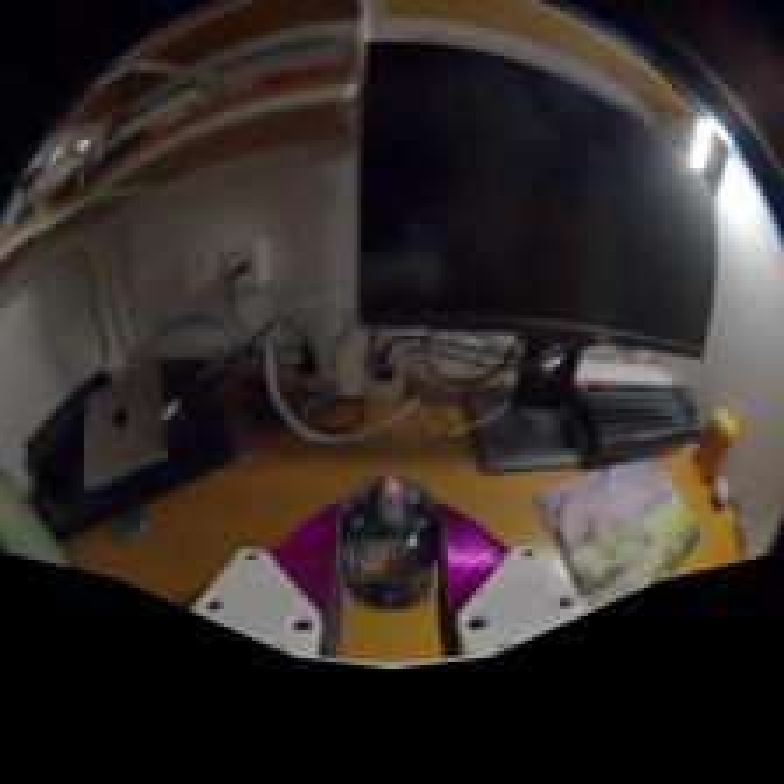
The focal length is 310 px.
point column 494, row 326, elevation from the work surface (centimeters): 18.7
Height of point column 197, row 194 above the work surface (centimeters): 37.6
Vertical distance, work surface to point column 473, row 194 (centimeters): 31.6
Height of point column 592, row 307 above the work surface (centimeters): 22.1
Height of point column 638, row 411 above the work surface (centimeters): 6.3
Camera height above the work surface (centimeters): 29.6
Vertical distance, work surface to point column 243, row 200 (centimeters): 33.6
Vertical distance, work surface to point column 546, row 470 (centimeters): 0.0
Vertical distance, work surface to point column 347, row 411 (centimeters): 0.0
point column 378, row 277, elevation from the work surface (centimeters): 23.0
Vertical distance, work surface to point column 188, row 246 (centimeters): 26.9
